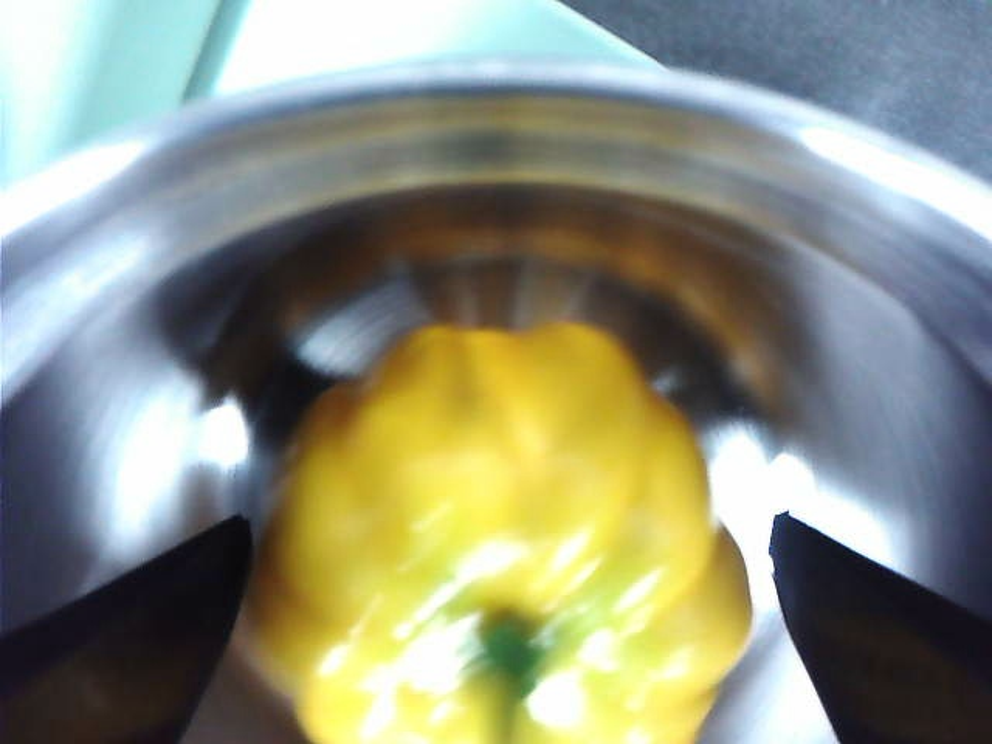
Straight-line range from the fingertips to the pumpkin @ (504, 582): 2.9 cm.
